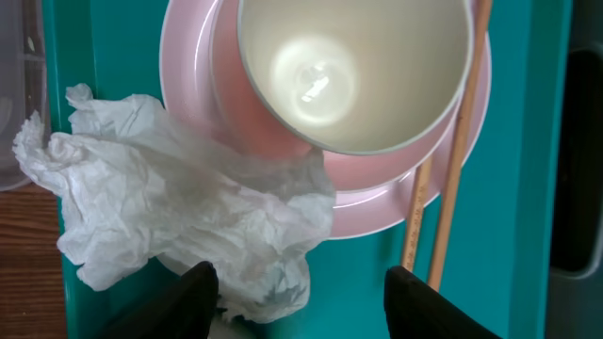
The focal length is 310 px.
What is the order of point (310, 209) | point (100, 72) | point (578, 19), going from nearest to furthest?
point (310, 209) < point (100, 72) < point (578, 19)

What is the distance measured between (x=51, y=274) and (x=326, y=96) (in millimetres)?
192

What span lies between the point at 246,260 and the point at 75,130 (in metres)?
0.100

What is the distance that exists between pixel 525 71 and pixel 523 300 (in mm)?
163

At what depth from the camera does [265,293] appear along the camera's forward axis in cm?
15.5

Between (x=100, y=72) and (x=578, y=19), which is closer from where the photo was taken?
(x=100, y=72)

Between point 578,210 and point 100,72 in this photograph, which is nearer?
point 100,72

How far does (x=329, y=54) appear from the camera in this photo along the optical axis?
0.182m

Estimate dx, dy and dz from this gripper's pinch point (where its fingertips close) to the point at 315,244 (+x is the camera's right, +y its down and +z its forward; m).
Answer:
(0.008, 0.004, 0.061)

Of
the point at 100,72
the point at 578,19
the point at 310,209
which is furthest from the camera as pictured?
the point at 578,19

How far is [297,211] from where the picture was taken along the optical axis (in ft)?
0.471

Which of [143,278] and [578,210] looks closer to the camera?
[143,278]

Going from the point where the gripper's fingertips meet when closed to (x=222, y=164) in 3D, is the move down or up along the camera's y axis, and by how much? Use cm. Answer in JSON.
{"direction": "up", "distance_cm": 3.7}

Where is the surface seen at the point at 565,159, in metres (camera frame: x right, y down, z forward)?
(0.193, -0.008, 0.221)

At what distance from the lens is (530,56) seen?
205mm

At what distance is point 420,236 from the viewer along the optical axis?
207 mm

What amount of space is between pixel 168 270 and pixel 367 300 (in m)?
0.130

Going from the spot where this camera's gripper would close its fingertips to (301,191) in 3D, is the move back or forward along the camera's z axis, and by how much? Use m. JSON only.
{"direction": "forward", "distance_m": 0.041}

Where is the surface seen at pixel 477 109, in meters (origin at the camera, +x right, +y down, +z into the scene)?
(0.103, -0.036, 0.179)

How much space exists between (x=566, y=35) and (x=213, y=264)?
0.256 metres

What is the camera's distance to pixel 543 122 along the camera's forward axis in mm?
204

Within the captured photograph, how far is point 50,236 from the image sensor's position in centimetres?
17.5

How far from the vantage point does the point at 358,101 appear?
179mm

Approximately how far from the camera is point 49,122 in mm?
161

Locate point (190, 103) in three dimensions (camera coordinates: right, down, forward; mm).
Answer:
(-59, -36, 161)

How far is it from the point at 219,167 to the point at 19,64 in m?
0.126

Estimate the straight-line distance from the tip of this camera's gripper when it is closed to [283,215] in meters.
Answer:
0.051
